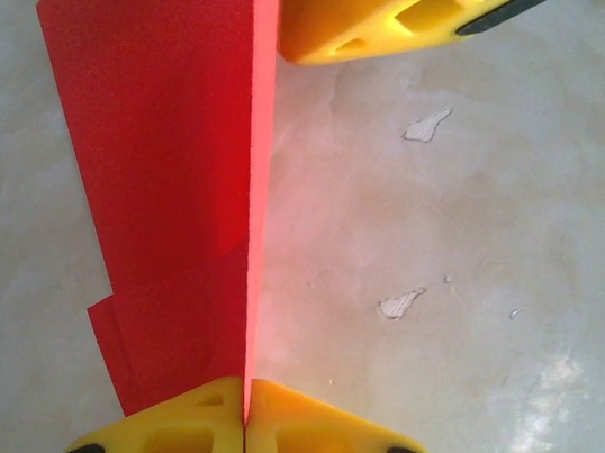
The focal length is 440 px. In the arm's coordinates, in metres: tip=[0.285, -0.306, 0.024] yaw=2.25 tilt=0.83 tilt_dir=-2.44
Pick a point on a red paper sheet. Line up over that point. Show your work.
Red paper sheet: pixel (161, 51)
Spot straight below the gripper: (246, 402)
Offset right in the picture: about -0.027 m
Offset up in the picture: about 0.099 m
Picture right, in the arm's axes = (cos(yaw), sin(yaw)) = (cos(2.25), sin(2.25)) = (-0.628, 0.778)
Picture up, in the arm's axes = (-sin(yaw), cos(yaw)) = (-0.778, -0.628)
Move = offset right * picture right + offset up * picture up = -0.027 * (-0.628, 0.778) + 0.099 * (-0.778, -0.628) = (-0.060, -0.083) m
Target = tip + move = (0.285, -0.306) + (-0.060, -0.083) = (0.225, -0.389) m
Distance to move = sqrt((-0.060)^2 + (-0.083)^2) = 0.102 m
Lined up before the move (within 0.02 m)? 0.102 >= 0.02, so no
